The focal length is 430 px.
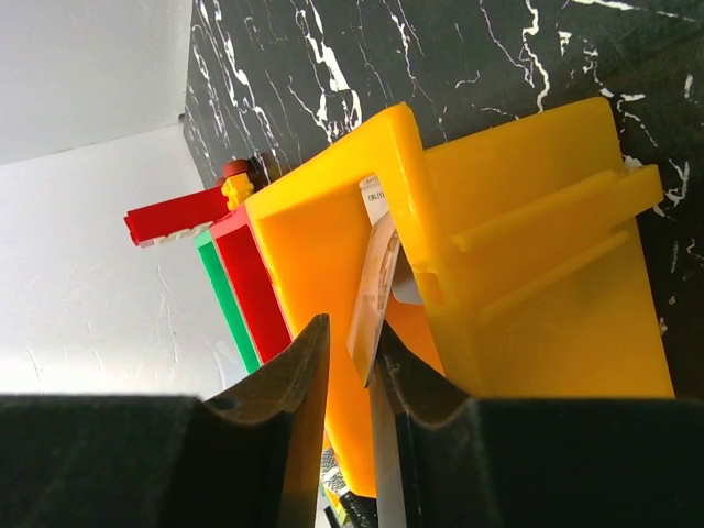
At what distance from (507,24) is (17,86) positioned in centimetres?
55.1

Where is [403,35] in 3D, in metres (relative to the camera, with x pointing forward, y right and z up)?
(0.180, 0.021, 0.097)

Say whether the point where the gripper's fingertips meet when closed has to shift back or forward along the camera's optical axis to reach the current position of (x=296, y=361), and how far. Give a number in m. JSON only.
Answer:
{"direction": "back", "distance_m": 0.050}

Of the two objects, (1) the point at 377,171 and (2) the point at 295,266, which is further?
(2) the point at 295,266

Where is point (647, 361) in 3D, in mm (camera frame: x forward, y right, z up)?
(123, 85, -27)

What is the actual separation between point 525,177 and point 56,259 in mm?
748

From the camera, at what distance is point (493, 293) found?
0.085 m

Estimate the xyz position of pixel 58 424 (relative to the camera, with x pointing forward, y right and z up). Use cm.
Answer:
(3.2, -2.2, -1.2)

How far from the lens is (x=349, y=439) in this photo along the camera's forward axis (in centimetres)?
19.3

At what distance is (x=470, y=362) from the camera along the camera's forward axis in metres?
0.085

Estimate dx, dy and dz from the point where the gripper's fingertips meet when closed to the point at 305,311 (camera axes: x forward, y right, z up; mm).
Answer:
(35, -19, 1)

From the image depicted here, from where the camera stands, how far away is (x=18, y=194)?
0.644 meters

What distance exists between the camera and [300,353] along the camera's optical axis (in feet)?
0.343

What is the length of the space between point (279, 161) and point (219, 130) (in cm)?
18.0

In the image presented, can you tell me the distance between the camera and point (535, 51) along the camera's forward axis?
0.132 meters

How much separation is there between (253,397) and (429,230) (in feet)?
0.145

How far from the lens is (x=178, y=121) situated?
2.373ft

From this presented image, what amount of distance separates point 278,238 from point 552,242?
0.374ft

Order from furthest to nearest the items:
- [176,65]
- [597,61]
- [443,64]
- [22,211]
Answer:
[22,211]
[176,65]
[443,64]
[597,61]

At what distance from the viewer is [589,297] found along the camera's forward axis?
110 millimetres

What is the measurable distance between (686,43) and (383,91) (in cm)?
12.7

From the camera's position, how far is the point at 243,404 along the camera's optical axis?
74mm

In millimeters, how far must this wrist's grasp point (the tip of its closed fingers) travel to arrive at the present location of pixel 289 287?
42

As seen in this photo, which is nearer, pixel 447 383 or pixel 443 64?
pixel 447 383

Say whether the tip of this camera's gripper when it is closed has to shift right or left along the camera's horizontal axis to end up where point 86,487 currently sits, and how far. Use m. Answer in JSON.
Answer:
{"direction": "left", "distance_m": 0.017}

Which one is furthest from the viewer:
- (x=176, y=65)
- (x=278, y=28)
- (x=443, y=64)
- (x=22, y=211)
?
(x=22, y=211)

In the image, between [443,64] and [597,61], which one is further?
[443,64]
